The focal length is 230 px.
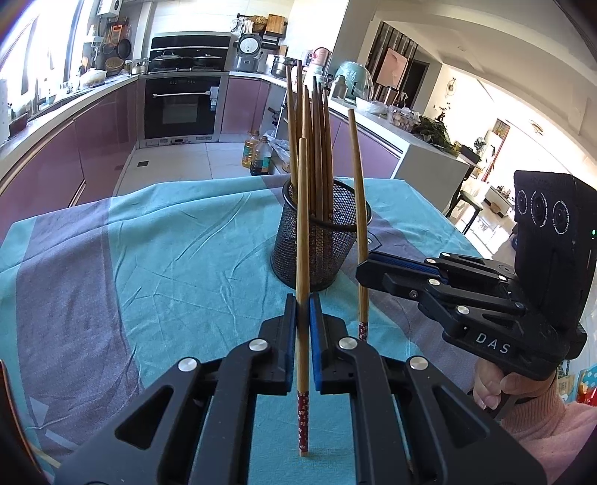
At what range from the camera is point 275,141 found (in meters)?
1.670

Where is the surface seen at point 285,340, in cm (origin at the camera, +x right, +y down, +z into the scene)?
(-0.6, 3.7, 7.9)

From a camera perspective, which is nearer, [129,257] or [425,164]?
[129,257]

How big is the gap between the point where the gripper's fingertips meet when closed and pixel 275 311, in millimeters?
95

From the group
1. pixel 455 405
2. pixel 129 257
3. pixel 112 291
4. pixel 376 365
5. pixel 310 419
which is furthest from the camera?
pixel 129 257

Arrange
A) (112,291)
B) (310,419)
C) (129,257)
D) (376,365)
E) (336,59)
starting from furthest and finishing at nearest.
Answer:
(336,59) > (129,257) > (112,291) > (310,419) > (376,365)

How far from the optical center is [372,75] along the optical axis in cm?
277.3

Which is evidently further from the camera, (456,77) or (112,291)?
(456,77)

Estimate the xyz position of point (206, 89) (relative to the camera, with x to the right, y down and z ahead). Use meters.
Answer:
(-0.898, -1.444, 1.700)

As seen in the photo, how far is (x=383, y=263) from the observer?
5.18 inches

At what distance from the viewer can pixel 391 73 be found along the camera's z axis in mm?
2790

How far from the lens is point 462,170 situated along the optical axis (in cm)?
91.2

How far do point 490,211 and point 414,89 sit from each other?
2.794 metres

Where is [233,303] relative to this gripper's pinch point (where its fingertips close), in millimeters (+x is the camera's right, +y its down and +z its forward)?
(-64, 25, 79)

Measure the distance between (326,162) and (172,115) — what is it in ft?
7.479

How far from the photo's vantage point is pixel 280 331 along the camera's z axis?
0.277 feet

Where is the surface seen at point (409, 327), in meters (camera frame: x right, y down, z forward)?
(0.128, 0.100, 0.235)

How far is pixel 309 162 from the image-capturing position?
0.216 m

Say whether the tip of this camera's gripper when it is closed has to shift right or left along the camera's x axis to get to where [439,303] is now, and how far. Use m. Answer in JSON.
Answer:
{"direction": "right", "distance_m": 0.071}

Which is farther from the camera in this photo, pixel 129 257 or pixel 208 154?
pixel 208 154

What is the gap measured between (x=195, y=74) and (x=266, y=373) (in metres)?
2.374

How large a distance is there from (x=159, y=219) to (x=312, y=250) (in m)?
0.194

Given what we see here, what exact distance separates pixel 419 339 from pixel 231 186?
33.0 centimetres

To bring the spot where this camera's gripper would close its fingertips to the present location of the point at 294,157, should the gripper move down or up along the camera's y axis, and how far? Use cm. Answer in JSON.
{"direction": "up", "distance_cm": 11.1}

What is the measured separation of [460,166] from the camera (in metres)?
0.887

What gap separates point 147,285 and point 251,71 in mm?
2426

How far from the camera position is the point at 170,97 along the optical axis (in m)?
1.590
